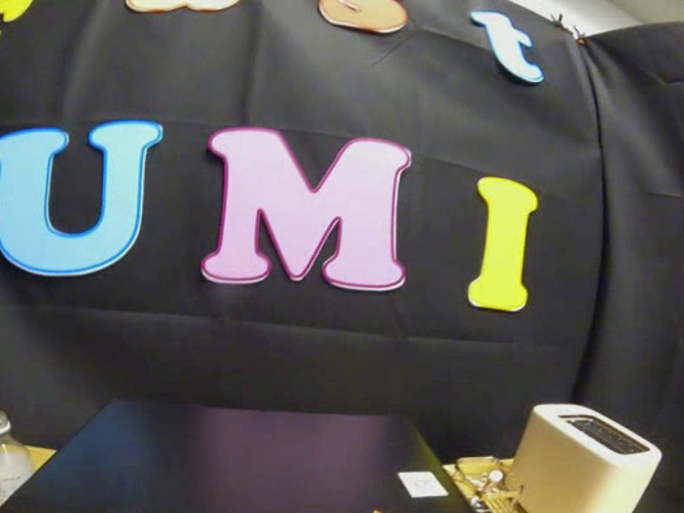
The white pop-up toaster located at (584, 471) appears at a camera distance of 40.2 centimetres.
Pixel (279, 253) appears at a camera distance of 72.4 centimetres.
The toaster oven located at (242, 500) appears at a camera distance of 22.4 centimetres.
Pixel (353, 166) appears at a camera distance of 76.7 centimetres.
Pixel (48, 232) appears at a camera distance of 60.8 centimetres.
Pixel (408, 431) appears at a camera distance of 36.6 centimetres.
